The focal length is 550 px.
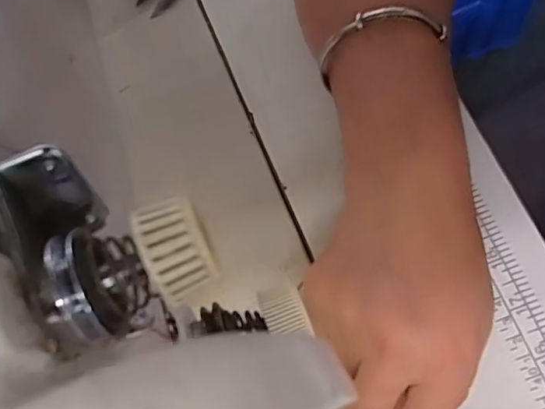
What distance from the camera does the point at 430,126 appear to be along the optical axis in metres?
0.249

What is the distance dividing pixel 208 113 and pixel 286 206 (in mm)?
80

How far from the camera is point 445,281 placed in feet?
0.729

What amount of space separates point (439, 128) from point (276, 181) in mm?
97

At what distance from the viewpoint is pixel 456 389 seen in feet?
0.697

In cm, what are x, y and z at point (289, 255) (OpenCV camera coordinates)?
(0.9, 2.8, 29.7)

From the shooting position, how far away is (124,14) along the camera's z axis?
35.5 cm

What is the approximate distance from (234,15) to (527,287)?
23.7 cm

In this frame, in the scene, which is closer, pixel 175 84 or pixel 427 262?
pixel 427 262

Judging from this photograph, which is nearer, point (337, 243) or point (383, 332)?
point (383, 332)

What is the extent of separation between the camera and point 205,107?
34.0 centimetres

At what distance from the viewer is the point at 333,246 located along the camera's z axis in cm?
24.8

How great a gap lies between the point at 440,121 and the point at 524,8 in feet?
2.477

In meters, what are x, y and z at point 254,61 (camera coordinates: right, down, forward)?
(-0.012, -0.095, 0.378)

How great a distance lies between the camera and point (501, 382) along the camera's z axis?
261mm

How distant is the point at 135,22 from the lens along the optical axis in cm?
35.6

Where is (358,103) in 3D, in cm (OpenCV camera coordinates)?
(4.1, -4.8, 26.8)

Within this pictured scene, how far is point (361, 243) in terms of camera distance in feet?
0.773

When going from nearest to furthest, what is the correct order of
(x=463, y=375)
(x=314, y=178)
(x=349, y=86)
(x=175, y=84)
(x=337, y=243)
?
(x=463, y=375) → (x=337, y=243) → (x=349, y=86) → (x=314, y=178) → (x=175, y=84)

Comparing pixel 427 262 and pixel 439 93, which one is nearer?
pixel 427 262

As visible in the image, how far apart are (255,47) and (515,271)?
0.214m

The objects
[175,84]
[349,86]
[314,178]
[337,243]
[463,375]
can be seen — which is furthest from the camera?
[175,84]

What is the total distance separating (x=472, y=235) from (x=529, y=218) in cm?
6.3
